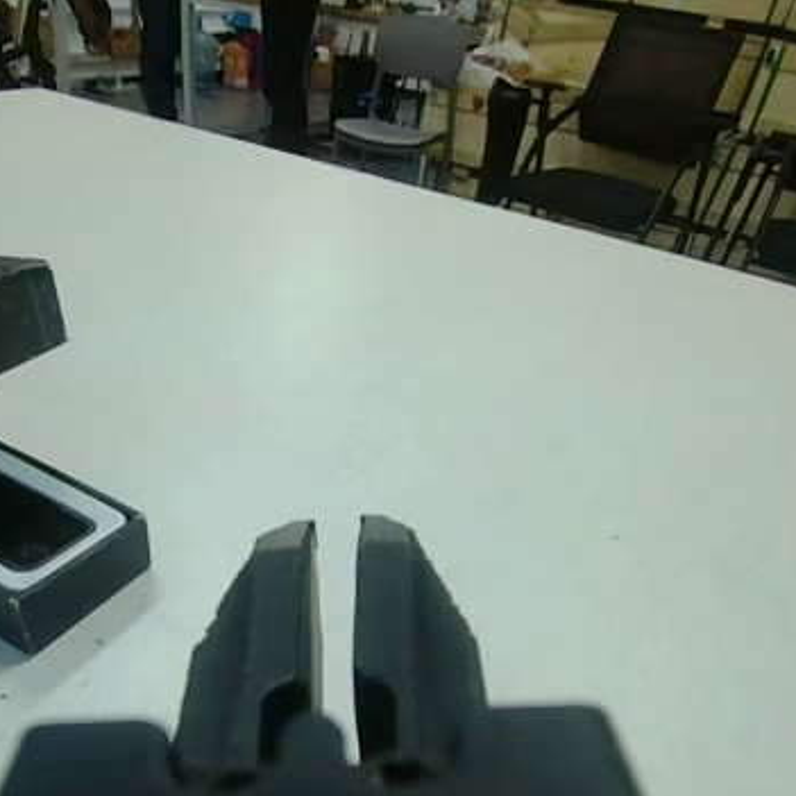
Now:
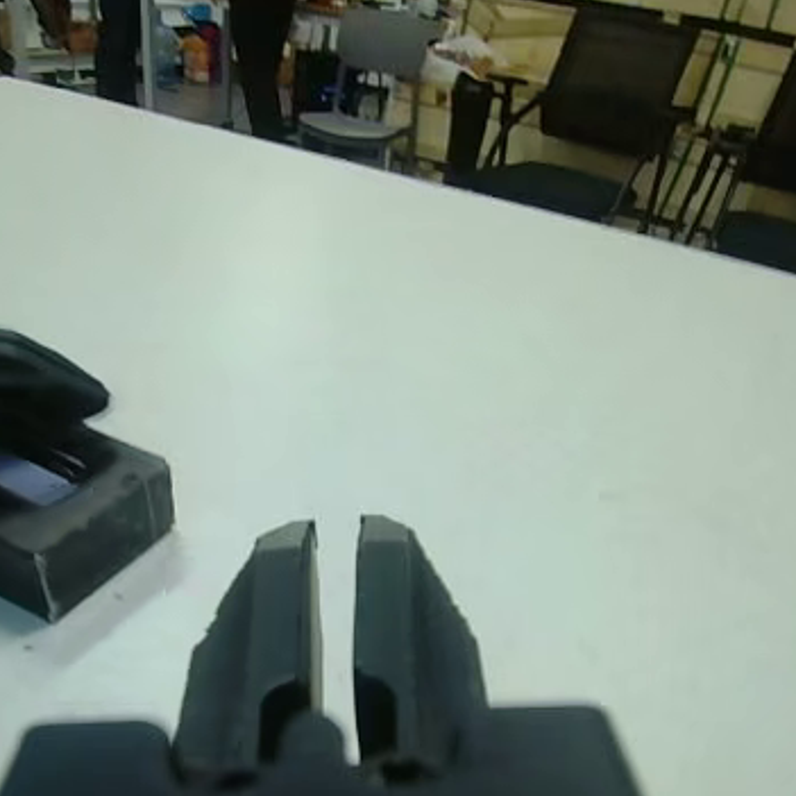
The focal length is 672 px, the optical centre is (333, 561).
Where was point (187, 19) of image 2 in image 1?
[227, 25]
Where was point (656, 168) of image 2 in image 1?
[697, 175]
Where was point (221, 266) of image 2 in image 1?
[236, 284]
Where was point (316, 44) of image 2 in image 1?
[354, 49]
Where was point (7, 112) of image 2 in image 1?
[41, 124]
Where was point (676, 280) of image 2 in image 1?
[705, 298]
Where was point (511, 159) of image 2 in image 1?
[548, 165]
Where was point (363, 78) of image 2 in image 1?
[402, 83]
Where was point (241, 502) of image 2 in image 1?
[235, 532]
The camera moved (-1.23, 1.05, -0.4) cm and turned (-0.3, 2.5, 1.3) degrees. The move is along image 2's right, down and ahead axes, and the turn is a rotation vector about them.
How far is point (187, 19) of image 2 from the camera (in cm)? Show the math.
Match in image 1: (227, 25)
Lens distortion: small
Corrected for the turn = (227, 25) rotated by (0.3, -2.5, -1.3) degrees = (184, 18)
Parallax in x = 184 − 187 = -3 px, too small to triangulate
Depth ≈ 333.6 cm
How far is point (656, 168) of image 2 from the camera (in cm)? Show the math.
Match in image 1: (697, 175)
Lens distortion: small
Corrected for the turn = (697, 175) rotated by (0.3, -2.5, -1.3) degrees = (652, 171)
Parallax in x = 652 − 656 = -4 px, too small to triangulate
Depth ≈ 204.6 cm
